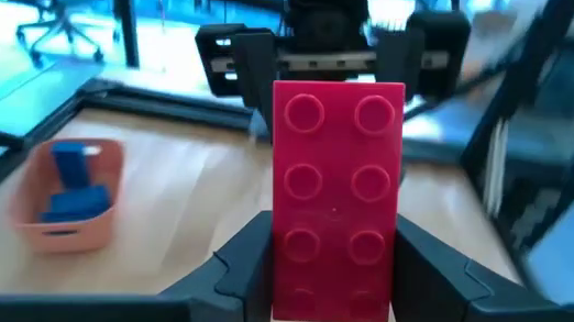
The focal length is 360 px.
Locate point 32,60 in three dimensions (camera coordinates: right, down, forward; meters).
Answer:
(-1.845, -0.725, 2.635)

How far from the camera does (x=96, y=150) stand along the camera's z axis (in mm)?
504

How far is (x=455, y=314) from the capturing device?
0.061 m

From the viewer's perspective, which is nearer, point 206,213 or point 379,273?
point 379,273

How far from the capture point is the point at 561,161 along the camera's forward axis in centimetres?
72.5

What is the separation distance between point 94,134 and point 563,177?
87.6 cm

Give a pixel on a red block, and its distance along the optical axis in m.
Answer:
(338,199), 0.088 m

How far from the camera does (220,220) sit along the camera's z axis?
19.37 inches

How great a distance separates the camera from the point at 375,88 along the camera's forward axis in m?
0.086

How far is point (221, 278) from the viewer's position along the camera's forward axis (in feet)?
0.212

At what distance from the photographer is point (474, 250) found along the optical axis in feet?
1.693

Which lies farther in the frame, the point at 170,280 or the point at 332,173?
the point at 170,280

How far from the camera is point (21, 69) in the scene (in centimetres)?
251.4

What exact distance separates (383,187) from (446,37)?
0.642ft

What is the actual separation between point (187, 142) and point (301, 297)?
0.565m

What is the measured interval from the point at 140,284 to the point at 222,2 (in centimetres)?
87.3

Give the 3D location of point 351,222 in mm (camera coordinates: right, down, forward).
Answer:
(16, 15, 88)

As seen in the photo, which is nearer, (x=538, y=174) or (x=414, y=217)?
(x=414, y=217)
